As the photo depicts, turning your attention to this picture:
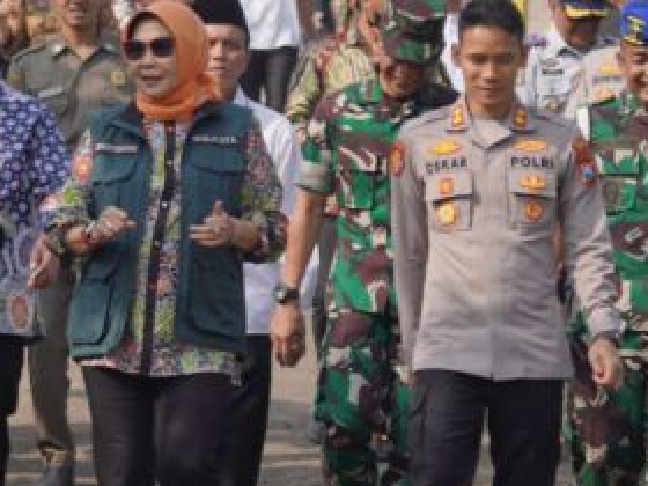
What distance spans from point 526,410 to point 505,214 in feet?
1.96

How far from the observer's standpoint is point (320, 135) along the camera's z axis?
8.77 metres

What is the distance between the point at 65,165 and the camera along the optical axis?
892cm

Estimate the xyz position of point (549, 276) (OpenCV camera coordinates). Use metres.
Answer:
(0.69, 0.10, 7.75)

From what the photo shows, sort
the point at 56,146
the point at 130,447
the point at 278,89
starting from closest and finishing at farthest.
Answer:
the point at 130,447 → the point at 56,146 → the point at 278,89

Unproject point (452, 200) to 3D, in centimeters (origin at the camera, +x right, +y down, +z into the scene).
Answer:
(39, -13, 776)

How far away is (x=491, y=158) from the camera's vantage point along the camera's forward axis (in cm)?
776

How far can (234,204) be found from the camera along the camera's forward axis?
307 inches

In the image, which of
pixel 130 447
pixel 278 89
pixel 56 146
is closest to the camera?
pixel 130 447

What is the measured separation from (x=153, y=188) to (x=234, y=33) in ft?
5.23

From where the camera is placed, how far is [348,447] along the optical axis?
8.72m

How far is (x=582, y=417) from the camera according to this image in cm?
876

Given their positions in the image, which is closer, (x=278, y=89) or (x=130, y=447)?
(x=130, y=447)

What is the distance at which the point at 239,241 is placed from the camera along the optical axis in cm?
759

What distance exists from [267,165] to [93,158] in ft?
1.78

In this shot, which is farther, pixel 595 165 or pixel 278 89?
pixel 278 89

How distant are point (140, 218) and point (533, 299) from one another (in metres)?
1.22

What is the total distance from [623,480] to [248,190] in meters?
1.79

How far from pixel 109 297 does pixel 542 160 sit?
1.38 metres

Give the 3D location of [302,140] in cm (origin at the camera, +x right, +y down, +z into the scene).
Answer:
(-8, -39, 950)

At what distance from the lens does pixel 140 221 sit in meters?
7.68

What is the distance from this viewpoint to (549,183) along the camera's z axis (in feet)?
25.4
